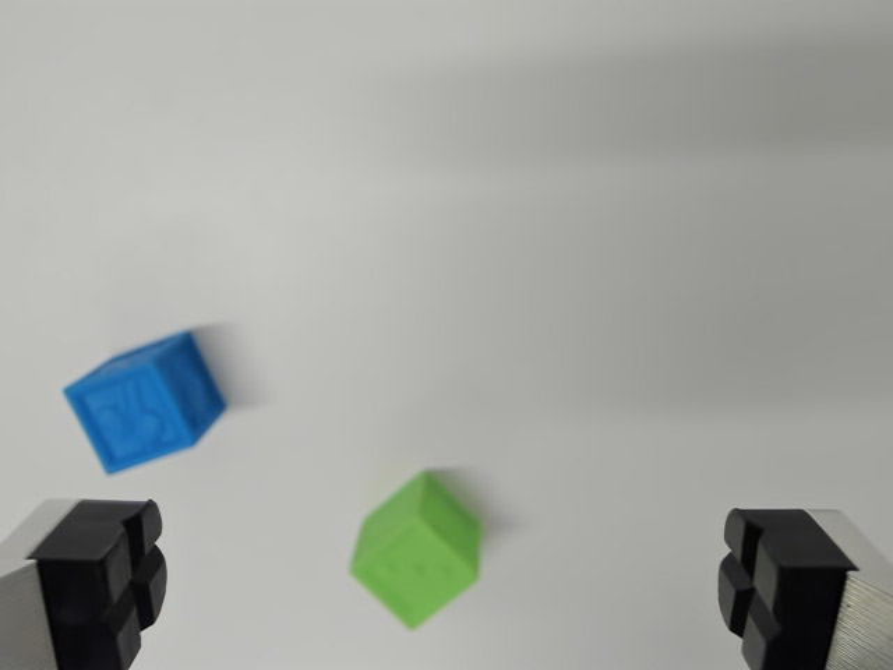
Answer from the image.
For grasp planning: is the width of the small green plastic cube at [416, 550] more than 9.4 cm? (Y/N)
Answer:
N
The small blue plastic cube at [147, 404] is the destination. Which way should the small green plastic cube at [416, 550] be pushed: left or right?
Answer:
left
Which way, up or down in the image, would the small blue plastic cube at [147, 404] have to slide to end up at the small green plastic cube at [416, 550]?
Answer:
down
